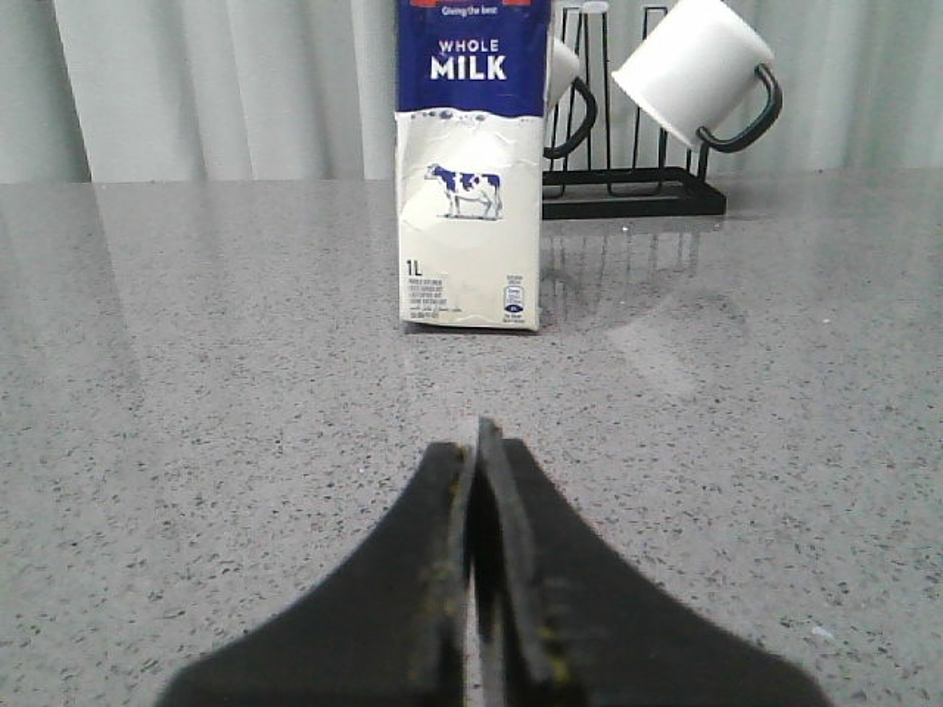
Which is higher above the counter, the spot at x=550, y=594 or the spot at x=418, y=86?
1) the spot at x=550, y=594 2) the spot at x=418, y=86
2) the spot at x=418, y=86
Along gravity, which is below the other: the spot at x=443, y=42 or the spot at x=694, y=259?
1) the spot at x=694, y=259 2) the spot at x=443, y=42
1) the spot at x=694, y=259
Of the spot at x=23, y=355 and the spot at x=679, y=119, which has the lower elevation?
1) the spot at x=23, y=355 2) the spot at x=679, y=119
1) the spot at x=23, y=355
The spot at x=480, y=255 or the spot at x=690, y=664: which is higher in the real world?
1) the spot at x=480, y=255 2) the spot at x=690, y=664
2) the spot at x=690, y=664
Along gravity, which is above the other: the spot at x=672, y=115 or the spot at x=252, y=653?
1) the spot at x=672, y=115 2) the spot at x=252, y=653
2) the spot at x=252, y=653
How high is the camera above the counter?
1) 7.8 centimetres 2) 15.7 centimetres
2) 15.7 centimetres
